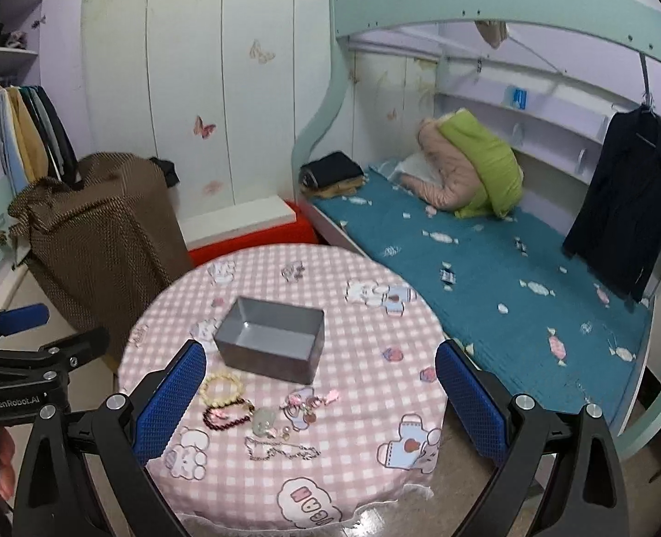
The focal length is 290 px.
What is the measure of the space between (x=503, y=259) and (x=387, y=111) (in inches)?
48.63

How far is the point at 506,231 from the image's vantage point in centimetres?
129.3

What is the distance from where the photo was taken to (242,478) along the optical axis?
270 mm

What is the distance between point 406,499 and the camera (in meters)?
0.337

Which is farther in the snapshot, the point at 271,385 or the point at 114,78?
the point at 114,78

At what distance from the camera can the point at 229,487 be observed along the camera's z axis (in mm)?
257

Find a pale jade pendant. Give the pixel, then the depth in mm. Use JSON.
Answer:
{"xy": [264, 420], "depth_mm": 338}

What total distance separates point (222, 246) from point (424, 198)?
111.4cm

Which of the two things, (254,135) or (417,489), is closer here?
(417,489)

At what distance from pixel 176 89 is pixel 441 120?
1.412 meters

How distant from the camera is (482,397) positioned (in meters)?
0.078

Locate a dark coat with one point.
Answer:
(621, 202)

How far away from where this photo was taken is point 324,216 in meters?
1.439

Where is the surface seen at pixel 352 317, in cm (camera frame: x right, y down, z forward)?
(3.9, 8.5, 49.5)

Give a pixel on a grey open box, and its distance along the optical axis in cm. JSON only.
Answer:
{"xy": [272, 342], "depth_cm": 44.7}

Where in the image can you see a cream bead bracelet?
(222, 387)

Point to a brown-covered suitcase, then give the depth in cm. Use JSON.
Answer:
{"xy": [104, 238], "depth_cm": 65.9}

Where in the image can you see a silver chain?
(282,450)

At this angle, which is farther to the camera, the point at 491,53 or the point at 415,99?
the point at 415,99

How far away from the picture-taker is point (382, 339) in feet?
1.491

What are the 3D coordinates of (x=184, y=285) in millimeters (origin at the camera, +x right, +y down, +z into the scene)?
(-314, 39, 558)

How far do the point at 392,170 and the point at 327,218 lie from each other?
66.8cm

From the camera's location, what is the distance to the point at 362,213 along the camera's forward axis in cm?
140.3
